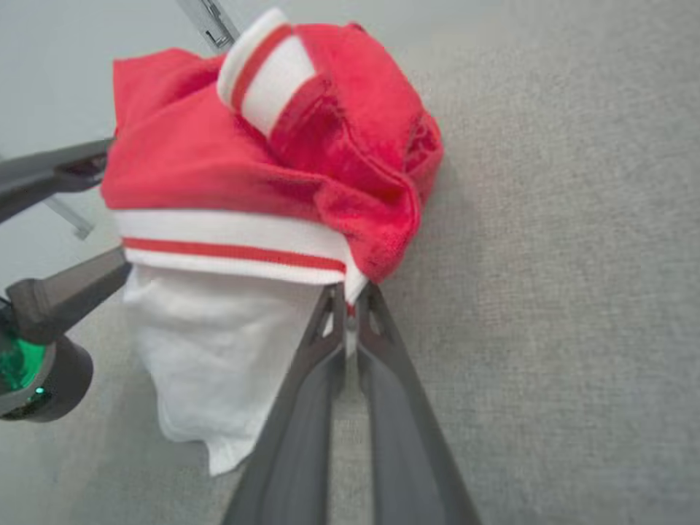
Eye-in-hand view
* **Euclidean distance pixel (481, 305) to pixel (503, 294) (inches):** 0.3
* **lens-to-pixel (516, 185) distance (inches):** 5.8
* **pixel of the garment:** (250, 161)
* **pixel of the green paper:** Not visible.
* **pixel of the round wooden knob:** Can't see any round wooden knob.
